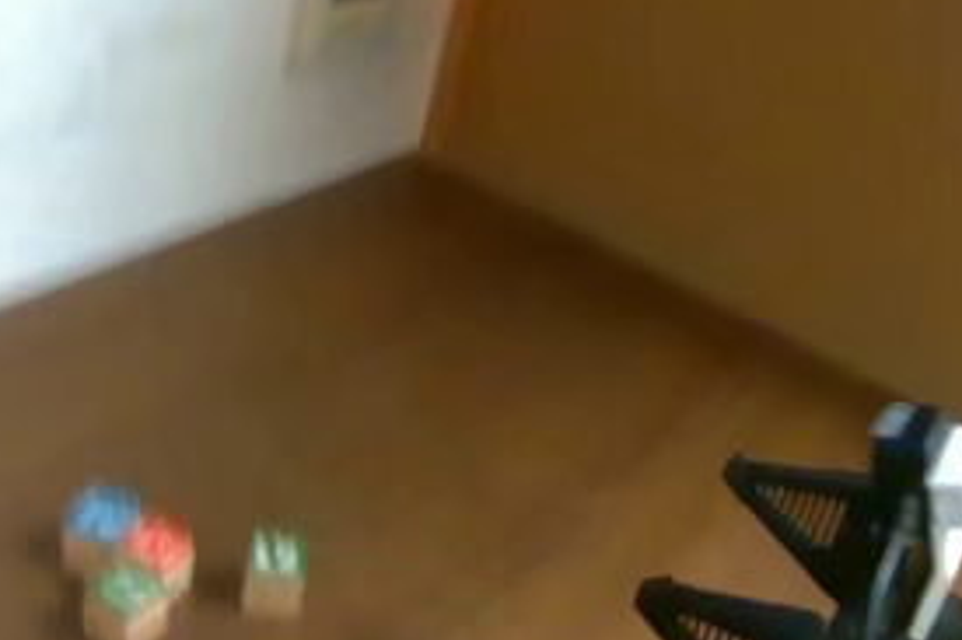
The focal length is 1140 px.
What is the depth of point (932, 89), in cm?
96.8
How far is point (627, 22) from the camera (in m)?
1.085
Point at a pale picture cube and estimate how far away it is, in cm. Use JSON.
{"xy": [278, 550], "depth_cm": 63.0}
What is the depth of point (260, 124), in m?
0.977
